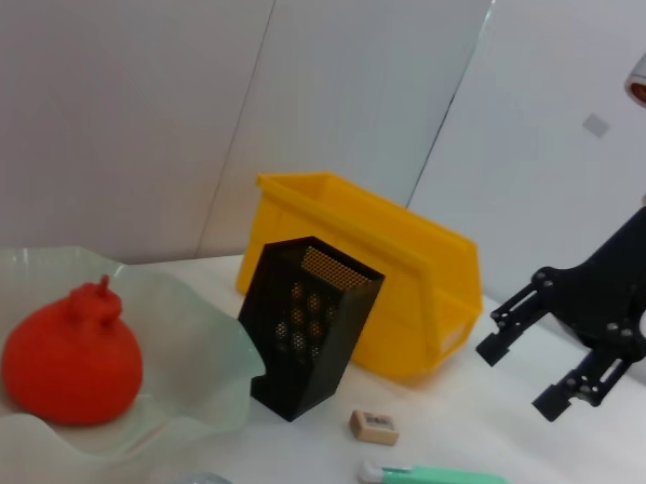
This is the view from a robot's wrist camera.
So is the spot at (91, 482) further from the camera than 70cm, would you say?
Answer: No.
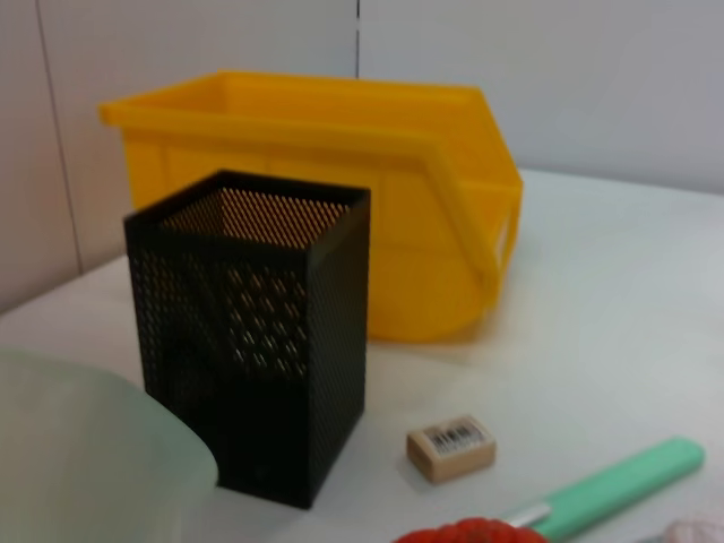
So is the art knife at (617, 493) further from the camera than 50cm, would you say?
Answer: No.
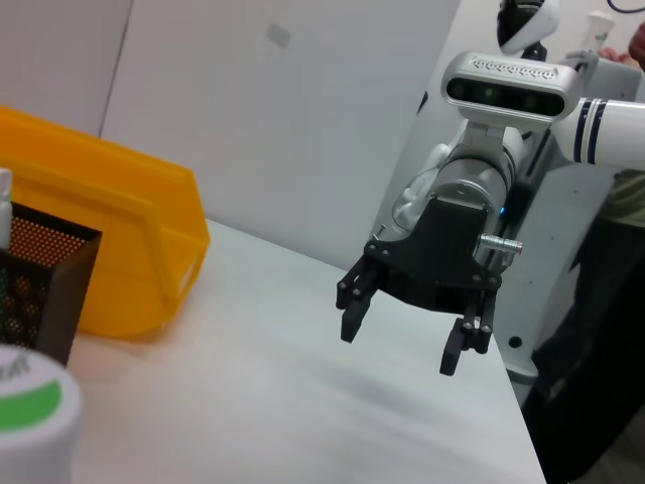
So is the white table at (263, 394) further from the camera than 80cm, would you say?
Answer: No.
